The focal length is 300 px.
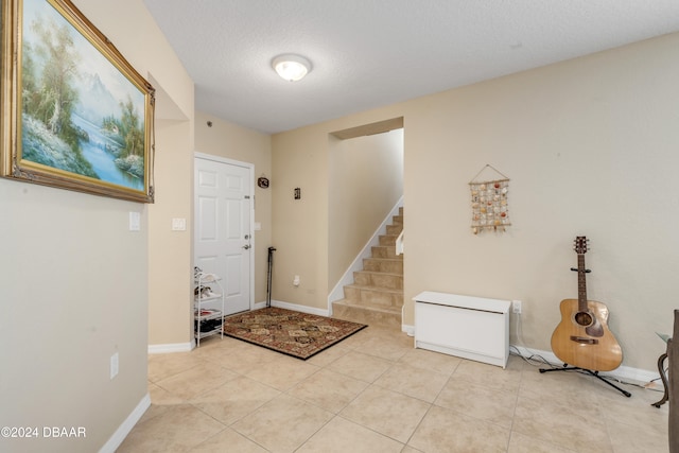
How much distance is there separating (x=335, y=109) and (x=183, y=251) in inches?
92.0

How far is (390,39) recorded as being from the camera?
2285mm

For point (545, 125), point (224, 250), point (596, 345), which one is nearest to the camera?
point (596, 345)

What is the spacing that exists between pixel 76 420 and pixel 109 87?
1.55 m

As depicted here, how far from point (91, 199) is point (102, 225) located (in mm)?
146

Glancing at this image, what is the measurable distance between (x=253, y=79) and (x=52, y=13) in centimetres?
189

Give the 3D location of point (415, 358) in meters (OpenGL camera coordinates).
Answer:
(0.69, -1.20, -2.74)

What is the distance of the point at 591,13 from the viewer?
1998 millimetres

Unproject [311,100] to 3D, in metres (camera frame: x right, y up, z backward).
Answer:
(-0.32, 1.42, -3.37)

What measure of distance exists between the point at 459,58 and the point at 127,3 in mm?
2384

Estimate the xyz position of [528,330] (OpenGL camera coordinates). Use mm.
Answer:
(1707, -937, -2707)

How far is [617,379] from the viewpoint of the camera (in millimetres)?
2322

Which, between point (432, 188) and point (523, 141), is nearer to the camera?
point (523, 141)

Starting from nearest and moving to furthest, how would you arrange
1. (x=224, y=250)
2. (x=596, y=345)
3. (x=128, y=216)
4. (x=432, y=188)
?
(x=128, y=216) < (x=596, y=345) < (x=432, y=188) < (x=224, y=250)

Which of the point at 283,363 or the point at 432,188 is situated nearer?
the point at 283,363

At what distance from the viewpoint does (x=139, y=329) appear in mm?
1869

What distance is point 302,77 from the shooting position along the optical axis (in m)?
2.80

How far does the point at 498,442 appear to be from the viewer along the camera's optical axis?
1643 mm

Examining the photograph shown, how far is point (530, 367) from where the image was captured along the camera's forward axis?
254 cm

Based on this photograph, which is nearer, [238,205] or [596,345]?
[596,345]

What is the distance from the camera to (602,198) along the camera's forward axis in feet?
7.98

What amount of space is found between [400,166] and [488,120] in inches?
115

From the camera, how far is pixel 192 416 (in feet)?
6.16
